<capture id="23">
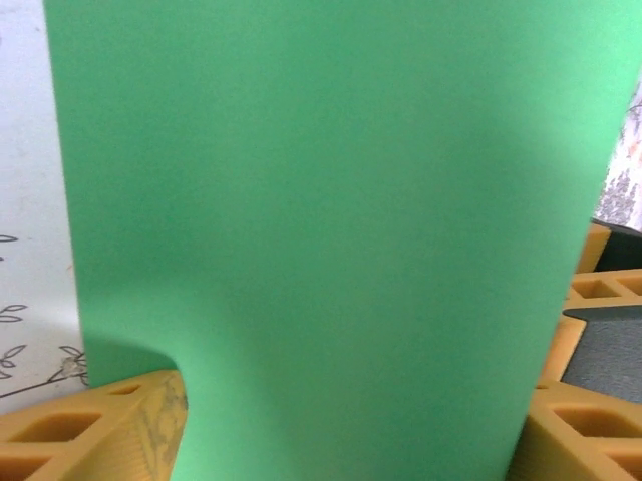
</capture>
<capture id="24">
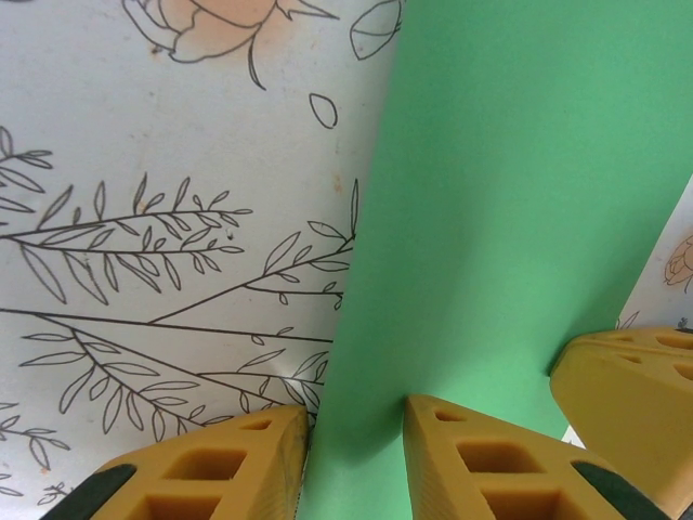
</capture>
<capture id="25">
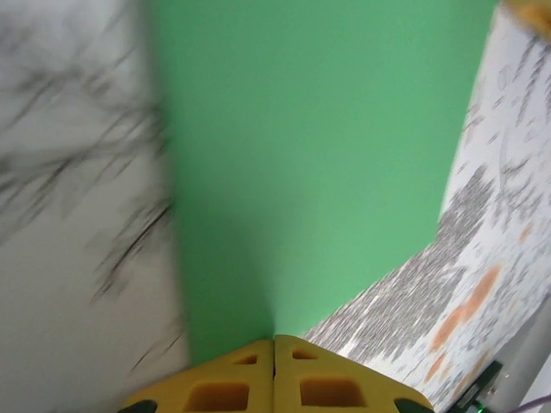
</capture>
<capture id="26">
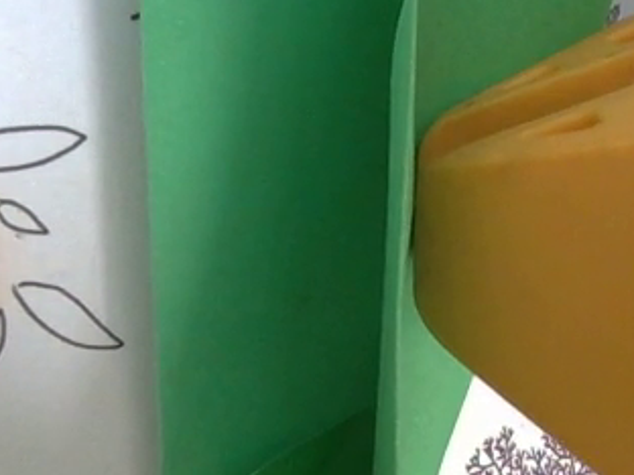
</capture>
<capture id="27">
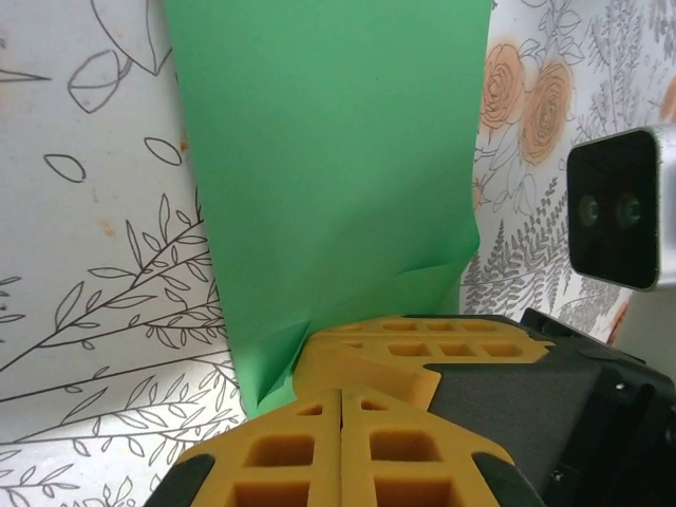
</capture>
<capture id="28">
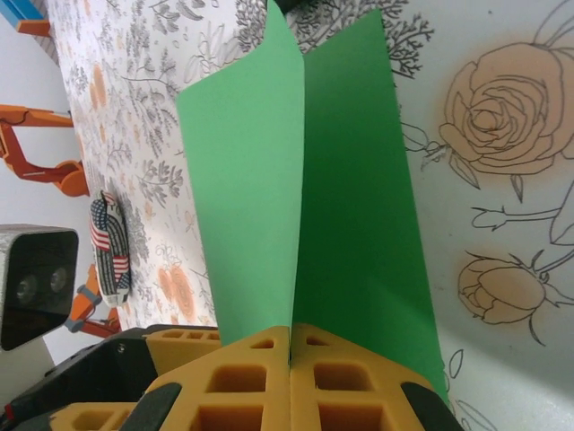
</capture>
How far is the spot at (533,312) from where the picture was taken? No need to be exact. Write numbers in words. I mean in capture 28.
Seventy-six millimetres

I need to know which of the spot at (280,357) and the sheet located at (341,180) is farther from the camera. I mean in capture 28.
The sheet located at (341,180)

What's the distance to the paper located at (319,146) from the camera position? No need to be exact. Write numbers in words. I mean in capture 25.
Seventy-six millimetres

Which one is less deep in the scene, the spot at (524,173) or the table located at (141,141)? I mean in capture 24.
The table located at (141,141)

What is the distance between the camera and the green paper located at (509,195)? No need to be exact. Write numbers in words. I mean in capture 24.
Eighty-four millimetres

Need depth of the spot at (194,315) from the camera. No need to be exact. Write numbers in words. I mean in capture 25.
Seventy-one millimetres

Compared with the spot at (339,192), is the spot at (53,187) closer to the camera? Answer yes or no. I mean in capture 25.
Yes

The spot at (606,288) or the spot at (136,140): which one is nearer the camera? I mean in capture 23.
The spot at (136,140)

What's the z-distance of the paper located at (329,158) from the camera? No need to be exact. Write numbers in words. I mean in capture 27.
One hundred millimetres

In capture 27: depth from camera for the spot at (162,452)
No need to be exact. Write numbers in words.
Ninety-eight millimetres

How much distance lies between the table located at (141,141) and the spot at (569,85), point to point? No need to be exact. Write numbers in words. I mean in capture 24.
Seventy-five millimetres

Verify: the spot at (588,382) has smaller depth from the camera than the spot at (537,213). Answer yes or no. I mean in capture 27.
Yes

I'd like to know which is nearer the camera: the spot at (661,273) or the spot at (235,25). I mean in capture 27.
The spot at (235,25)

